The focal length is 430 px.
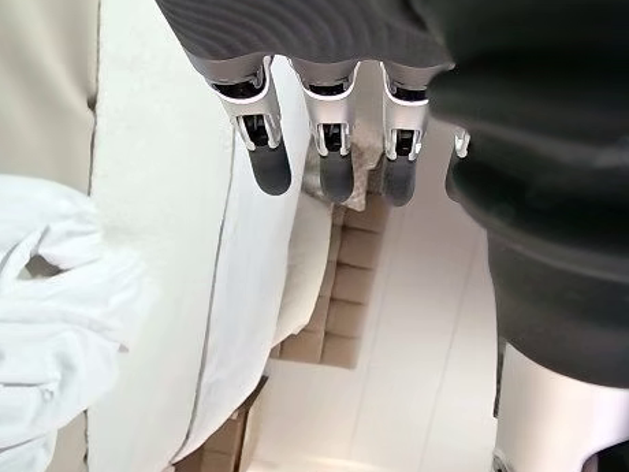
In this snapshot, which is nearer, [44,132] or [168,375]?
[44,132]

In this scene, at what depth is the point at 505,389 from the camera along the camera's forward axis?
69 millimetres

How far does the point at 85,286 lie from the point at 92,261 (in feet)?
0.11

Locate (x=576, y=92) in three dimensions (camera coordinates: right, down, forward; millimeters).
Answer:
(30, -16, 47)

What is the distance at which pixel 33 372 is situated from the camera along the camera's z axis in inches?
18.83

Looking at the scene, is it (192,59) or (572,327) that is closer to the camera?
(572,327)

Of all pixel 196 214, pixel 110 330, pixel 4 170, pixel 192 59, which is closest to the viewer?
pixel 192 59

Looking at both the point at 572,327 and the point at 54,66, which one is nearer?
the point at 572,327

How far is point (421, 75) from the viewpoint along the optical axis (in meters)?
0.11

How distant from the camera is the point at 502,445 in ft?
0.23

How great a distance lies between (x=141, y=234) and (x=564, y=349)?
0.69m

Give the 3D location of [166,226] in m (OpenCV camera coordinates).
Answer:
(-0.238, -0.013, 0.743)

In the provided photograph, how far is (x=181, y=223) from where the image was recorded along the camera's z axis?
79.5 centimetres

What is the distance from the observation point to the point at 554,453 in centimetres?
6.2

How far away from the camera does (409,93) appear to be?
13.4 cm

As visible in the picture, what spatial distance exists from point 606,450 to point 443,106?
0.06m

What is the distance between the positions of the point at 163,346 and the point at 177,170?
1.066ft

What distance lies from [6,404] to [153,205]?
336 millimetres

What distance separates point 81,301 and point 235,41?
53.8cm

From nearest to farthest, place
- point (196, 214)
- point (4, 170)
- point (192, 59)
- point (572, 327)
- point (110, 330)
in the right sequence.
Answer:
point (572, 327)
point (192, 59)
point (4, 170)
point (110, 330)
point (196, 214)

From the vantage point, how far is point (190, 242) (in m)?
0.84

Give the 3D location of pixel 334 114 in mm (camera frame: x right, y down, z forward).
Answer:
(8, -40, 147)

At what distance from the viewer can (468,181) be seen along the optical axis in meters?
0.07
